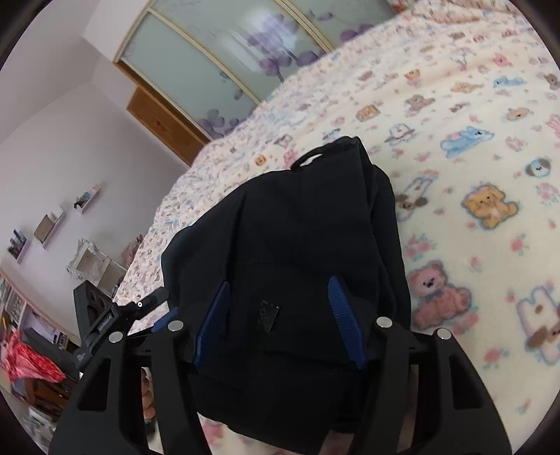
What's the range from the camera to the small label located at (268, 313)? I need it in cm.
13.7 cm
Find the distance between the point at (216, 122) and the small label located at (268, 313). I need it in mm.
2454 mm
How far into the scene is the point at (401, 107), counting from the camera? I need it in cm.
19.3 cm
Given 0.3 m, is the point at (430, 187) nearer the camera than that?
yes
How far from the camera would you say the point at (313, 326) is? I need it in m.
0.118 m
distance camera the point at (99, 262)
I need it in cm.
166.0 cm
